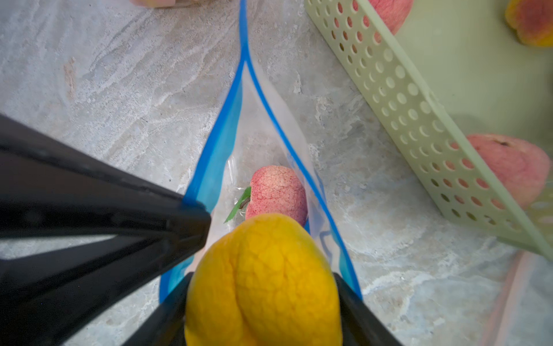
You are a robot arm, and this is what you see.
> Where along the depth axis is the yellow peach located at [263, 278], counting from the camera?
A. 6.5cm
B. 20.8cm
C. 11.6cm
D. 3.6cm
A
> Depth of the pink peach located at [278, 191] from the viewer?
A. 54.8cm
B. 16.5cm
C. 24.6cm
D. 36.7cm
B
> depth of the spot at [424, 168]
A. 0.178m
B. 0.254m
A
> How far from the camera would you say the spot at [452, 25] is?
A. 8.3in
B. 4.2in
A
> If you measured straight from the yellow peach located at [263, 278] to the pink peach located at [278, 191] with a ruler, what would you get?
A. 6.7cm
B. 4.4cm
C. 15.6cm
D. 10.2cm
D
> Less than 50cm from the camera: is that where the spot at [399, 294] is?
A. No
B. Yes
B
